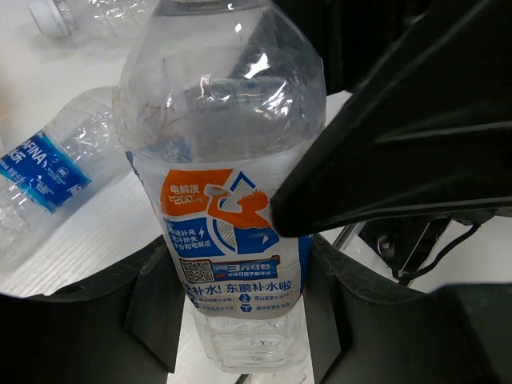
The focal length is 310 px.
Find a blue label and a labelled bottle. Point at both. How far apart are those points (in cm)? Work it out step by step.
Blue label: at (40, 170), depth ≈ 23.1 cm
Labelled bottle: at (59, 167), depth ≈ 23.8 cm
Difference across the image ≈ 1.1 cm
Depth difference = 23.8 - 23.1 = 0.7 cm
Straight-line distance = √(difference across the image² + depth difference²) = √(1.1² + 0.7²) = 1.3 cm
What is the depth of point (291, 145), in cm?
8.7
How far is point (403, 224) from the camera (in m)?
0.400
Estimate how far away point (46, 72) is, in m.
0.300
